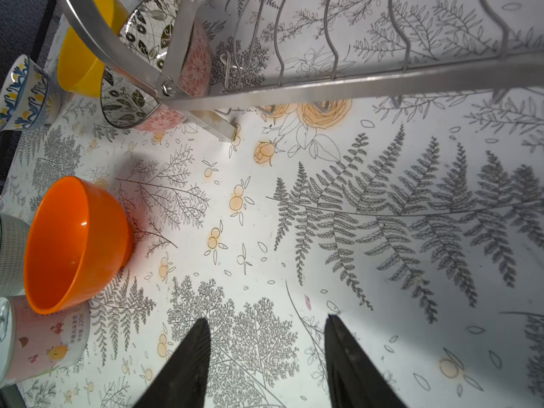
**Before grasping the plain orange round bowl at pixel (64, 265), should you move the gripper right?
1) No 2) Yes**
1

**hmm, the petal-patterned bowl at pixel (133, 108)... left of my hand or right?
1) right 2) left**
2

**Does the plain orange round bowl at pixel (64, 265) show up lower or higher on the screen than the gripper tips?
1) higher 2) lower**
1

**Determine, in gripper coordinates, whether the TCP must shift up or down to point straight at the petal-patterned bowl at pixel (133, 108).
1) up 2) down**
1

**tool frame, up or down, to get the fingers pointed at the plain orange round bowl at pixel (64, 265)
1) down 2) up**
1

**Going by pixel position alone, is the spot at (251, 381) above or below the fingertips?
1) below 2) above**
1

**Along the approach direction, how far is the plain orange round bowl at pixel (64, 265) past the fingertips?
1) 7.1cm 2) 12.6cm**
2

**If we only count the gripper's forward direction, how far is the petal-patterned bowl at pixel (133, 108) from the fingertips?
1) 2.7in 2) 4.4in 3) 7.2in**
3

